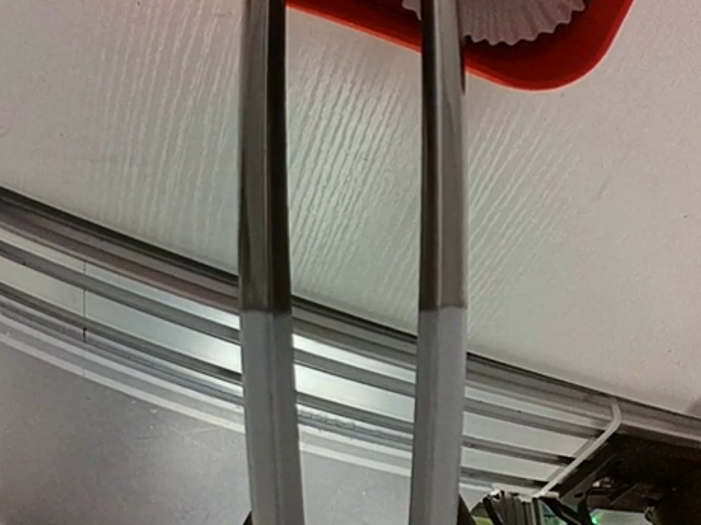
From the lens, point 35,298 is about 23.9 cm away.
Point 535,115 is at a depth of 17.6 cm.
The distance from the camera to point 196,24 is 16.6 cm.
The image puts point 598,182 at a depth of 19.0 cm.
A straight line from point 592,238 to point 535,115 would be 6.3 cm long.
